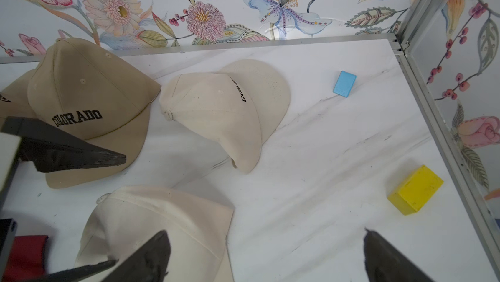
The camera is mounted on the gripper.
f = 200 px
Prompt: Which side of the blue block near (x=346, y=81) is the midpoint between the tan cap near (x=90, y=94) and the blue block near (x=346, y=81), right or left?
[A] left
[B] right
Response: A

Prompt: Suppose a radar at the camera lens pinged once. Would the echo off the blue block near (x=346, y=81) arrive after the echo off the cream baseball cap near (x=137, y=211)?
[A] yes
[B] no
Response: A

Prompt: Setting something down next to the blue block near (x=346, y=81) but not between the cream baseball cap near (x=137, y=211) and the blue block near (x=346, y=81), which side of the blue block near (x=346, y=81) should it go, right or left?
[A] left
[B] right
Response: B

Prompt: A helper must lay a rope straight from the camera to one object. Which requires the longest rope, the cream baseball cap near (x=137, y=211) or the blue block near (x=346, y=81)?
[A] the cream baseball cap
[B] the blue block
Response: B

Prompt: If the tan cap near (x=90, y=94) is the target, which direction of camera turn would correct the aim, left or right?
[A] right
[B] left
Response: B

